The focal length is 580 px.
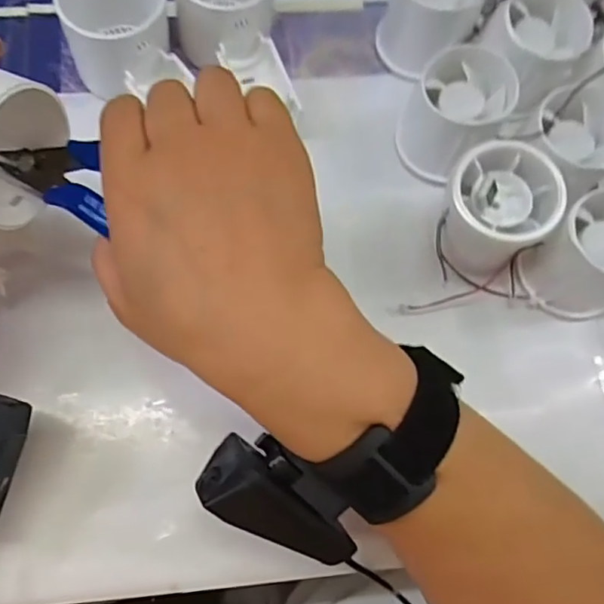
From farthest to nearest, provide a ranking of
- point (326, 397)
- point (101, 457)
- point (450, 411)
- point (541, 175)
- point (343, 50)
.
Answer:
point (343, 50)
point (541, 175)
point (101, 457)
point (450, 411)
point (326, 397)

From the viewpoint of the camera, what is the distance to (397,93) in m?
0.381

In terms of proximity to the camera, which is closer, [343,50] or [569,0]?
[569,0]

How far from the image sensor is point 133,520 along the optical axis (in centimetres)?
27.9

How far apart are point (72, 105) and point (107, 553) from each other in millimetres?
212

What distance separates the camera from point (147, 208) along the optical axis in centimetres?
20.0

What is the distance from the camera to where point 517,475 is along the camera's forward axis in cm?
23.1

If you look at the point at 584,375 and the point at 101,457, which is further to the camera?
the point at 584,375

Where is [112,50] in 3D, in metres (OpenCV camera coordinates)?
(-0.104, -0.137, 0.317)

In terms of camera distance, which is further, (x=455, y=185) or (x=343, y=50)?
(x=343, y=50)

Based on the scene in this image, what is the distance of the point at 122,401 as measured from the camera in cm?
29.6

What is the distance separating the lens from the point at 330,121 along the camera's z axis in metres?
0.372

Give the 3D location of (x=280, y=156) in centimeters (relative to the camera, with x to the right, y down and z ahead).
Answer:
(-0.9, -5.2, 21.2)

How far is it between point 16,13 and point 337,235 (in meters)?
0.253

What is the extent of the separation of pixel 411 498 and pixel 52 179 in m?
0.201

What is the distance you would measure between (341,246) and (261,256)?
0.154 meters

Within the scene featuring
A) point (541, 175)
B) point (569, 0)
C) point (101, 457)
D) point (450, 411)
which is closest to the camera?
point (450, 411)

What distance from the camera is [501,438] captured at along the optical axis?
23.7 centimetres

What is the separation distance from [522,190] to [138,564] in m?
0.275

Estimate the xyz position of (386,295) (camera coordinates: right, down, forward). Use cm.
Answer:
(4.7, -0.3, 33.6)

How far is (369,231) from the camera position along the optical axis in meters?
0.344

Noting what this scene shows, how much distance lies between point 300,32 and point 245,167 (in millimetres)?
229

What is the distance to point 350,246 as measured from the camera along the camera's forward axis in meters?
0.343
